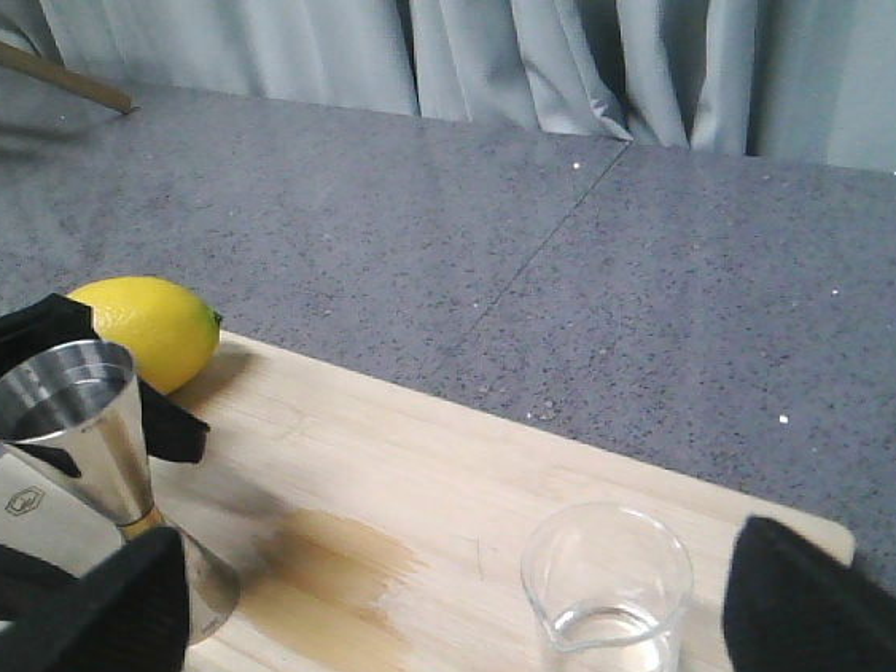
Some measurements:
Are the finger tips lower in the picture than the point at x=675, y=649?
no
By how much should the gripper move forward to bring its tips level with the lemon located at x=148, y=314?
264 mm
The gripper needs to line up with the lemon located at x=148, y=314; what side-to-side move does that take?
150 mm to the left
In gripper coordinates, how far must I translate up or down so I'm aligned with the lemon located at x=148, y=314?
38 mm down
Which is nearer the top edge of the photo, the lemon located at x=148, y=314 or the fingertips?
the lemon located at x=148, y=314
